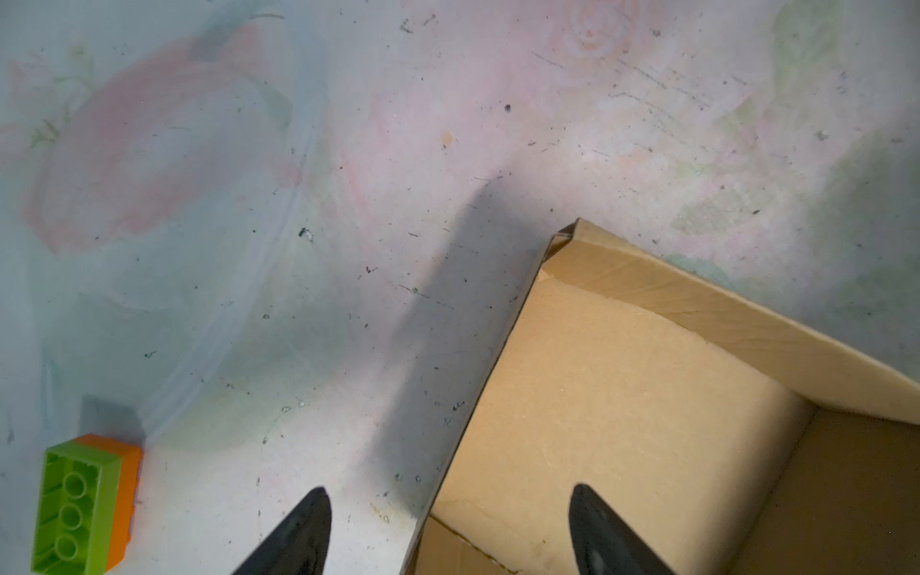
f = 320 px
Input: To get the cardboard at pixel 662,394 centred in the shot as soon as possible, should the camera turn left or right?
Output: right
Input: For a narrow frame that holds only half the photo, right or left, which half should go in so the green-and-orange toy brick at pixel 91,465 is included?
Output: left
